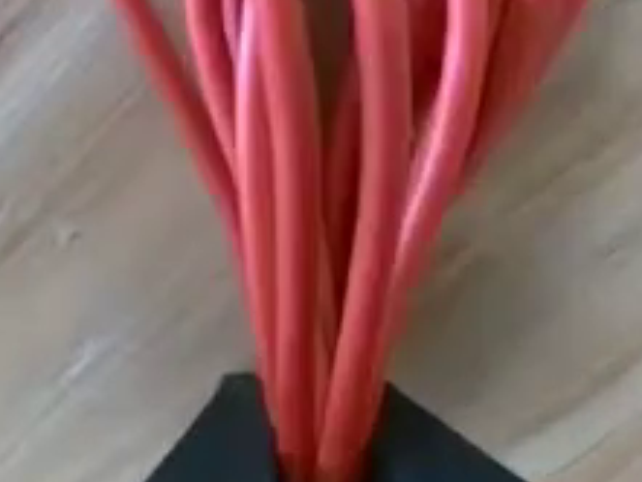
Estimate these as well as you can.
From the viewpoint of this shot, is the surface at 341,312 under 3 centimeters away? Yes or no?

No

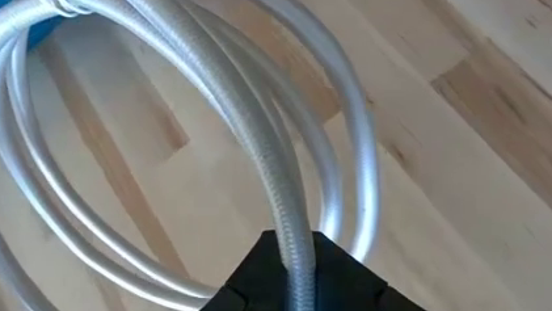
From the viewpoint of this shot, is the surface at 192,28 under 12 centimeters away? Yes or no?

Yes

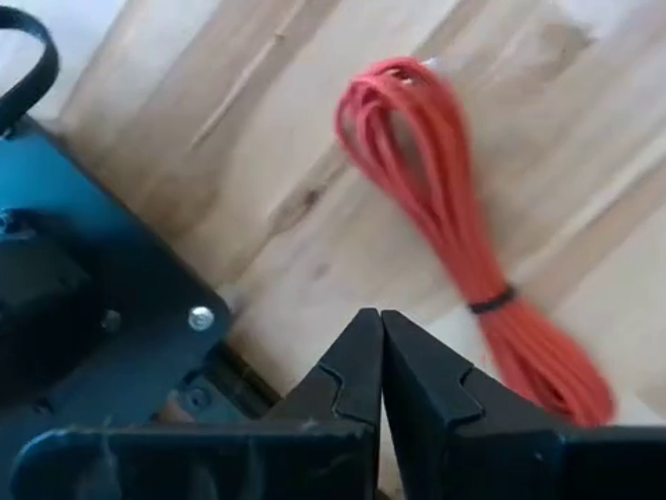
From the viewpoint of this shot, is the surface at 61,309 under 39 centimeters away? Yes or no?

Yes

